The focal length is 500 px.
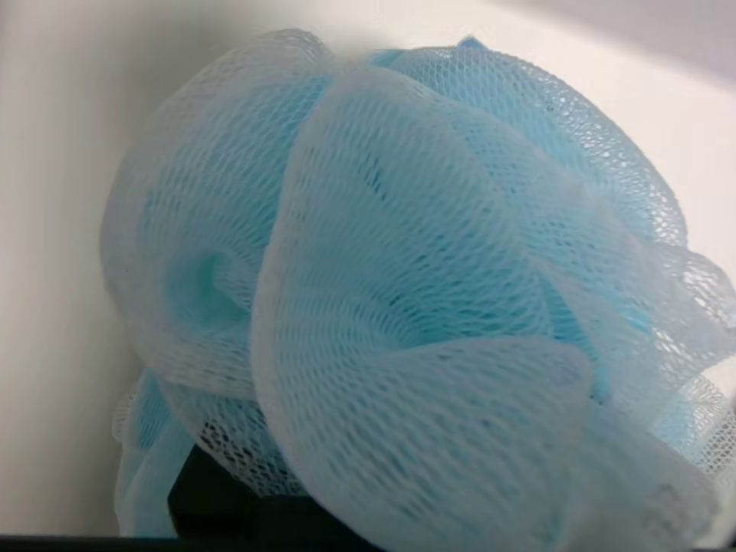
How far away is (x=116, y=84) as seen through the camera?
0.186m

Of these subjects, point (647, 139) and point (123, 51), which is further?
point (647, 139)

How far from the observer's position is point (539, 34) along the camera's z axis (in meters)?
0.229

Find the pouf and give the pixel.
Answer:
[410,291]

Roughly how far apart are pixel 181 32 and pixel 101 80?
3.6cm

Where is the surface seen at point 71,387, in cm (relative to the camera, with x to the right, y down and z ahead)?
(-10.4, 3.9, 17.0)

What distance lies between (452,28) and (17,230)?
0.192m

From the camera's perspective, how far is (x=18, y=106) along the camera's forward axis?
0.582 feet

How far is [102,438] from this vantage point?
170 mm

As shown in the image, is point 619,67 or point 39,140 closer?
point 39,140

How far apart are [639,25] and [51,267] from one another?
0.275 meters

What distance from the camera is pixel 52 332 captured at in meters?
0.171

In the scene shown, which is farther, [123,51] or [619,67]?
[619,67]

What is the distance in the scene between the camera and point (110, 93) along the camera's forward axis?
185mm

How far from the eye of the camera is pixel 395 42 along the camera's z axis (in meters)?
0.214

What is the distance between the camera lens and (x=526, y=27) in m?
0.228

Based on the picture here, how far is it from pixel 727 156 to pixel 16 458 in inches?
12.82

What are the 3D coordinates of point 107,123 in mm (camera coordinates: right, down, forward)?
(-97, -57, 184)
